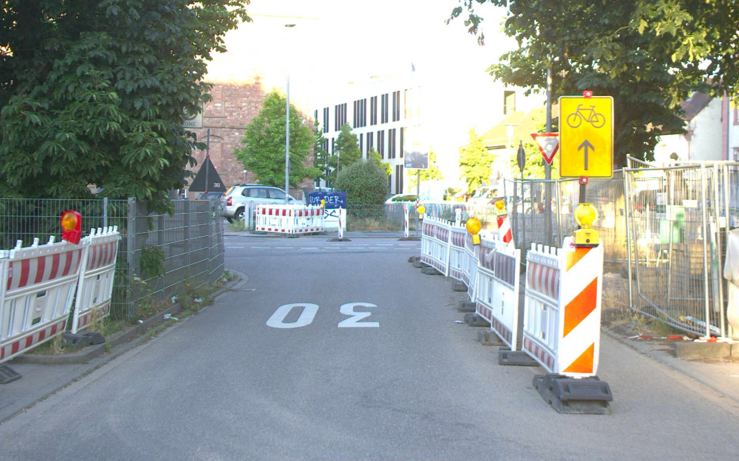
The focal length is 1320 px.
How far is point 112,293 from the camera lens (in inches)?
579

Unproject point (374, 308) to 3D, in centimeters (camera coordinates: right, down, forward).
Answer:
(7, 110, 1874)

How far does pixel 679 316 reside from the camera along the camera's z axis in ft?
50.3

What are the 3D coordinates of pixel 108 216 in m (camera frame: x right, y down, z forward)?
(-3.07, -0.16, 15.55)

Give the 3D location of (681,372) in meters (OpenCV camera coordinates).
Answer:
(2.98, 1.35, 12.62)

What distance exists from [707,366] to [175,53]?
8.37 metres

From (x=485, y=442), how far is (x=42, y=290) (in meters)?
5.08

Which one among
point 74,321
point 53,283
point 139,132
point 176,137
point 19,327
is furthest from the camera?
point 176,137

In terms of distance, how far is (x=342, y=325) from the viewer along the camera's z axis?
53.4ft

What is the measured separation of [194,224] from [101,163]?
4.14 m

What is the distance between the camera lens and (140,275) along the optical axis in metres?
15.6

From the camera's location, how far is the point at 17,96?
17.5 meters

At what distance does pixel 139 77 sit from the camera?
16.0m

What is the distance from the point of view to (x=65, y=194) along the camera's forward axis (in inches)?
631

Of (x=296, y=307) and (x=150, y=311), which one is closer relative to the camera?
(x=150, y=311)

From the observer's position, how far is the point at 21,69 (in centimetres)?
1792

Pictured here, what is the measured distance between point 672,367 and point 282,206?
3795cm

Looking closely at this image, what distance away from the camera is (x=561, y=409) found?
995cm

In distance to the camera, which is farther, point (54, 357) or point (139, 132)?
point (139, 132)

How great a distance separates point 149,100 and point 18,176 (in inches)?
73.0

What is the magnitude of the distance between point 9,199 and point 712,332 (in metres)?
8.23

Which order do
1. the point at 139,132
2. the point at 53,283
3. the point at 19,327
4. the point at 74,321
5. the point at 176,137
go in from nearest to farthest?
the point at 19,327 < the point at 53,283 < the point at 74,321 < the point at 139,132 < the point at 176,137

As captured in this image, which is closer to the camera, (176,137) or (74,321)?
(74,321)
